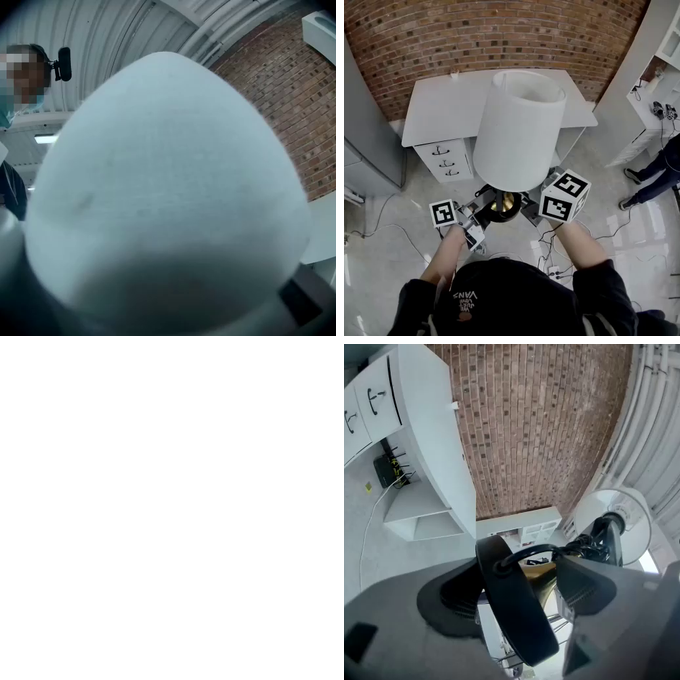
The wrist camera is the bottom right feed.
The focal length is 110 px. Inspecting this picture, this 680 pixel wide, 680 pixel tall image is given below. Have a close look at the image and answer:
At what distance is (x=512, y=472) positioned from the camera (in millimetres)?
1162

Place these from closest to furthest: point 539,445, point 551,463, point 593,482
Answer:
1. point 539,445
2. point 551,463
3. point 593,482

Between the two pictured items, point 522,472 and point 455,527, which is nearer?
point 455,527

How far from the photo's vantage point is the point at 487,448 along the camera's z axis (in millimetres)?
899

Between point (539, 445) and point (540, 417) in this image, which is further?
point (539, 445)

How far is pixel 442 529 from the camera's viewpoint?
898mm

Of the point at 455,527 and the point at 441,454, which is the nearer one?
the point at 441,454

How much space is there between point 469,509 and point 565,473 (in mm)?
1275

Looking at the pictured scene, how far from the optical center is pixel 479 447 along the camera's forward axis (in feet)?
2.87

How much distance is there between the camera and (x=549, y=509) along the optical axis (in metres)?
1.75

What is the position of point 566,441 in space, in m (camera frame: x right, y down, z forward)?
(0.585, -0.766, 0.947)

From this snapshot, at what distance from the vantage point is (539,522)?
5.261 ft

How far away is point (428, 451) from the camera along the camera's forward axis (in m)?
0.35

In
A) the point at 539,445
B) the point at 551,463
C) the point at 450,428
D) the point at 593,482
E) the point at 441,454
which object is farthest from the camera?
the point at 593,482

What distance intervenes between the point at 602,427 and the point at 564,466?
27.13 inches

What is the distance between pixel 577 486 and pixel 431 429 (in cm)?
190.8

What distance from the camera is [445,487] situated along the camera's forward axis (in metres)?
0.51

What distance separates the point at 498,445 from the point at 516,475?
0.41m

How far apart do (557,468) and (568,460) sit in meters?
0.17

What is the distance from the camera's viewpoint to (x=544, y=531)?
1.89m

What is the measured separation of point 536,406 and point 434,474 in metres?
0.93

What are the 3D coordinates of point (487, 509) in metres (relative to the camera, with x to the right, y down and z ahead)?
(-0.363, -0.035, 1.575)

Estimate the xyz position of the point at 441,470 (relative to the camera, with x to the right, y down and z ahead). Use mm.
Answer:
(-351, -199, 473)
